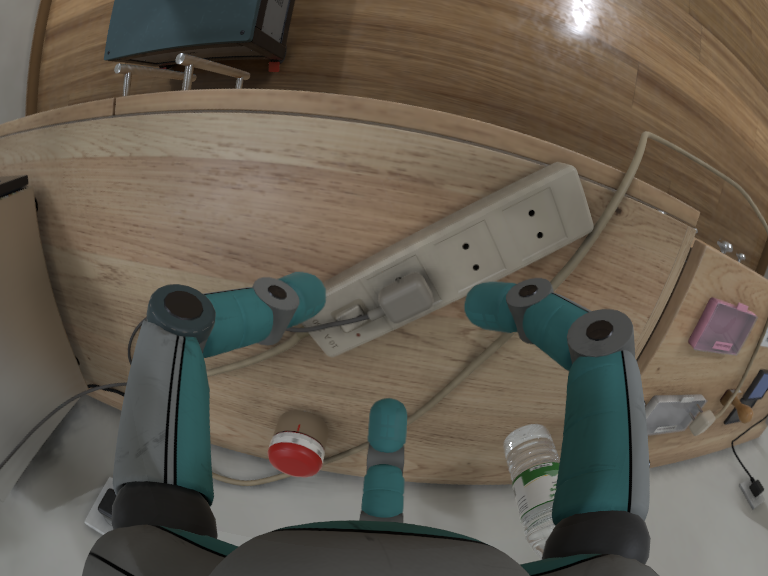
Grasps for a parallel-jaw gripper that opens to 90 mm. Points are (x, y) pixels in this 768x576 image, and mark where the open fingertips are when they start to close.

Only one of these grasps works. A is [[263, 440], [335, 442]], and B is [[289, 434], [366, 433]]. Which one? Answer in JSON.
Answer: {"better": "A", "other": "finger_hits_object"}

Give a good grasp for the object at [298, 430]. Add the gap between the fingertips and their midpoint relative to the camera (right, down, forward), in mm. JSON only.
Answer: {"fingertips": [[264, 432], [334, 452]], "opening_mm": 82, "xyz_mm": [-95, 174, 338]}

